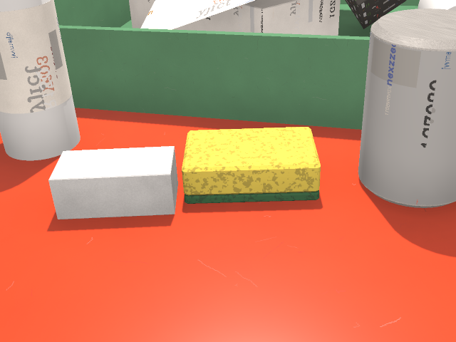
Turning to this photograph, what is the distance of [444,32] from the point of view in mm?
318

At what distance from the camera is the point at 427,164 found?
0.341 m

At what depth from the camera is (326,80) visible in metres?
0.448

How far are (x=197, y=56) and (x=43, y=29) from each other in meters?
0.125

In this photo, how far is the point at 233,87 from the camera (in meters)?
0.473

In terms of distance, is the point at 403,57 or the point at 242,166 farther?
the point at 242,166

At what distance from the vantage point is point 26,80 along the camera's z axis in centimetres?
40.7

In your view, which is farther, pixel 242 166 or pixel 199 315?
pixel 242 166

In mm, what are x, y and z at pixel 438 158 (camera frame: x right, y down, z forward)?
(127, -7, 339)

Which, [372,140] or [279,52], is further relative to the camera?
[279,52]

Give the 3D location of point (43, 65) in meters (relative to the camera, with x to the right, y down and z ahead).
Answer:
(-0.134, -0.077, 0.409)

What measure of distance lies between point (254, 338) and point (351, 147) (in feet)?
0.684

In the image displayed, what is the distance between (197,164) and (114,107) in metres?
0.177

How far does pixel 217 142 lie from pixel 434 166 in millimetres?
143

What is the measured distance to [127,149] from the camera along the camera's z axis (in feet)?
1.251

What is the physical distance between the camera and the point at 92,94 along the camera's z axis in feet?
1.682

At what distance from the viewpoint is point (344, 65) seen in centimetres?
43.8
